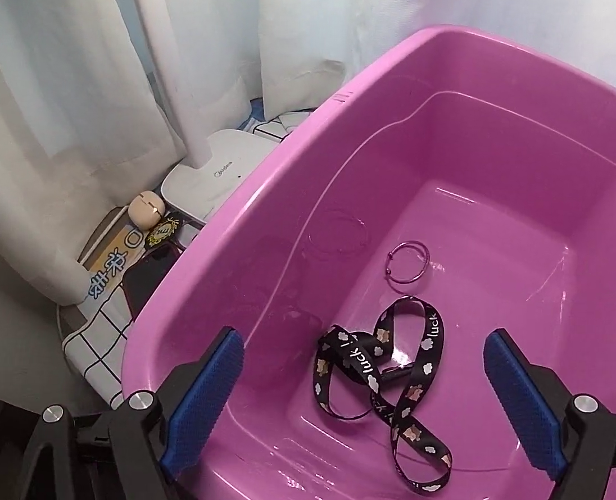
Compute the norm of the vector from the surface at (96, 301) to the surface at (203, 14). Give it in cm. 34.8 cm.
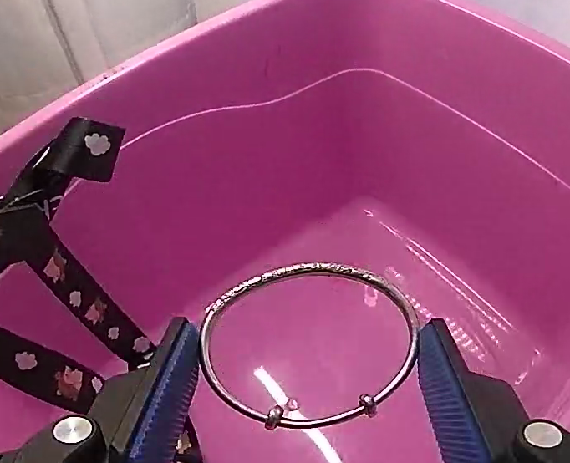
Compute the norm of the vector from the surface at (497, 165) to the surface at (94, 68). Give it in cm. 37.8 cm.
